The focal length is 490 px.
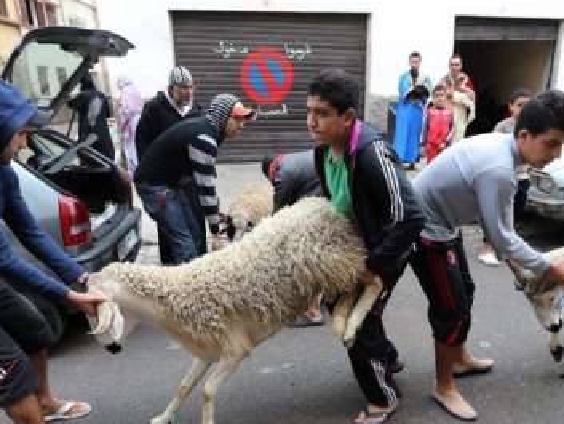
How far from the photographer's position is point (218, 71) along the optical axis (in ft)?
31.3

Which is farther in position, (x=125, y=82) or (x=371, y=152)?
(x=125, y=82)

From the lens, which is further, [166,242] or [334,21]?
[334,21]

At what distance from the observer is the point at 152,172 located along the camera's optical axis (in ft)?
12.9

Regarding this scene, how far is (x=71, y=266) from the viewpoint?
2587mm

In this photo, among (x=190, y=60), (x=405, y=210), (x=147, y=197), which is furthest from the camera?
(x=190, y=60)

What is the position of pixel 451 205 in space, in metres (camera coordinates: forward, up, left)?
(2.65, 0.03, -0.93)

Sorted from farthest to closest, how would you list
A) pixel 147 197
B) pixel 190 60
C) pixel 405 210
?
pixel 190 60 > pixel 147 197 > pixel 405 210

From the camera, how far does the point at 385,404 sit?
2.86 meters

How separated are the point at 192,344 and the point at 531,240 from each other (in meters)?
4.77

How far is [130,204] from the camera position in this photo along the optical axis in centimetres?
491

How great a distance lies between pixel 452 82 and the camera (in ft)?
26.1

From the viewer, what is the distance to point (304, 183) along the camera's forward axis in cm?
375

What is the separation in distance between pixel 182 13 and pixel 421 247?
310 inches

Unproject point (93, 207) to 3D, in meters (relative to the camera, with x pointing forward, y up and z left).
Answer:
(5.02, 0.04, 1.85)

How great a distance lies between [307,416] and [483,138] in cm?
192

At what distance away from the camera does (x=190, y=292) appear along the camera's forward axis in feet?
8.37

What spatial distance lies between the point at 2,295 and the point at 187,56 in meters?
7.52

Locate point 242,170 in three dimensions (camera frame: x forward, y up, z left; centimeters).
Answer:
(962, 78, 75)

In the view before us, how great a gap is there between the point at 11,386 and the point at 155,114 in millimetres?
2805

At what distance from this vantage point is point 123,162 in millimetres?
8975

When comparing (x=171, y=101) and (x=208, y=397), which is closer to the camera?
(x=208, y=397)

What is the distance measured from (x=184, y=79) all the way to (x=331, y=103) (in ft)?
9.11
